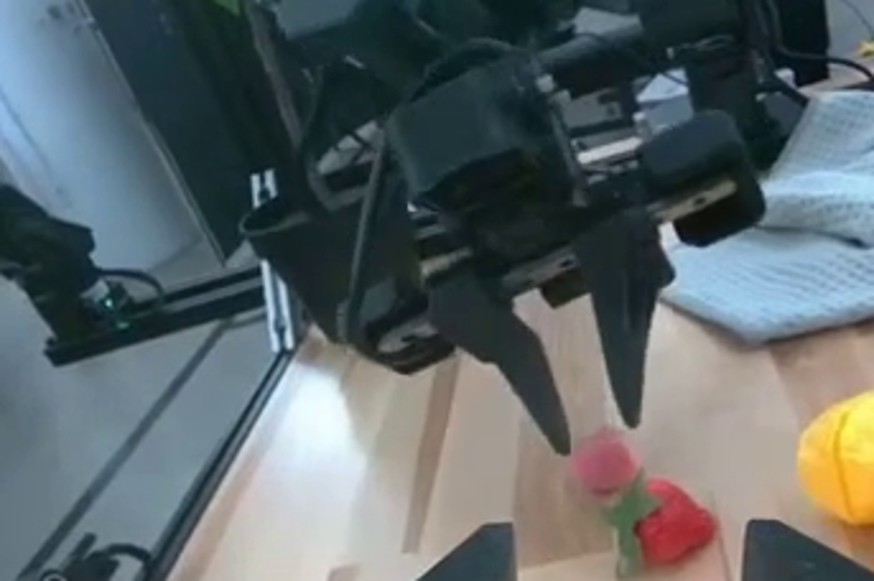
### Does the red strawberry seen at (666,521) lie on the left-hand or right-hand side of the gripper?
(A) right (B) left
(A) right

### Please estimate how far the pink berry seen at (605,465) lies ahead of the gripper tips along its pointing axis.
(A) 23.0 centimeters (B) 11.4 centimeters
(A) 23.0 centimeters

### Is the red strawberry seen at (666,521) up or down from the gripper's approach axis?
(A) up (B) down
(B) down

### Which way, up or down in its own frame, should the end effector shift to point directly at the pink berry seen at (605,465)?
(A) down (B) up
(A) down

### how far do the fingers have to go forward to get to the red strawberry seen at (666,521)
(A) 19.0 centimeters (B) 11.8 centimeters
(A) 19.0 centimeters

